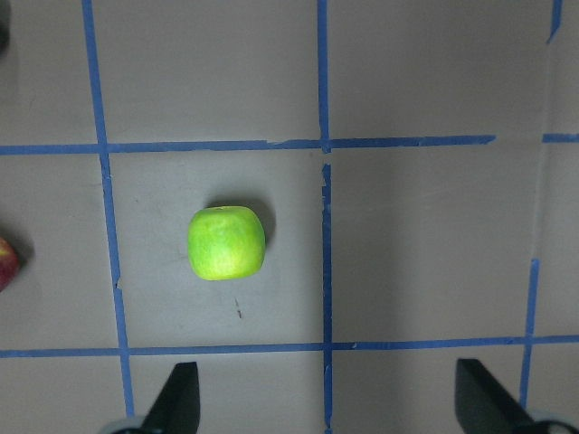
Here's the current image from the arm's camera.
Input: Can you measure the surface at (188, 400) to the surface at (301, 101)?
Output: 36.0 centimetres.
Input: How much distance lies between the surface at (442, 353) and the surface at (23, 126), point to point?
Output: 53.6 centimetres.
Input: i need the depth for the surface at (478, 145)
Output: 45.5 centimetres.
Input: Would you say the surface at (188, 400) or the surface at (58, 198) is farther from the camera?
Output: The surface at (58, 198).
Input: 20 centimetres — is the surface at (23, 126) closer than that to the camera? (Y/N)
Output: N.
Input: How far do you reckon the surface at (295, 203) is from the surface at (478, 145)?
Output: 20.8 centimetres.
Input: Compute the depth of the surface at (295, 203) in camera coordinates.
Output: 46.5 centimetres.
